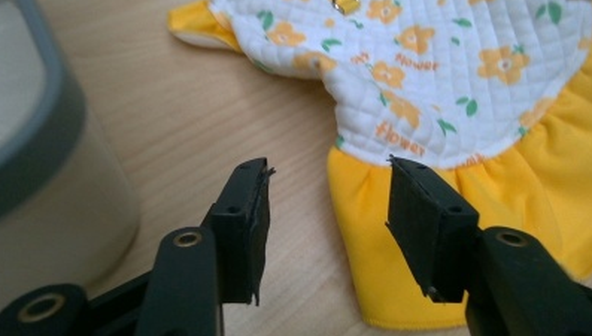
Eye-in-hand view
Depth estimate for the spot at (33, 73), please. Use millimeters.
210 millimeters
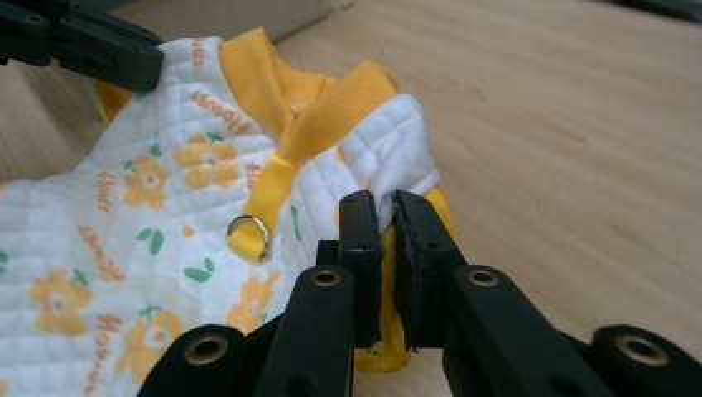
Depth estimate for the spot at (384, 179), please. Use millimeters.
98 millimeters
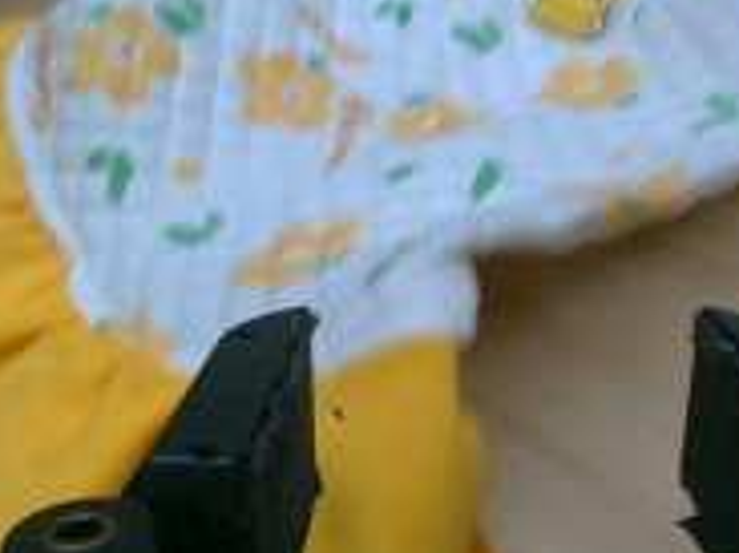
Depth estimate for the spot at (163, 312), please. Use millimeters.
197 millimeters
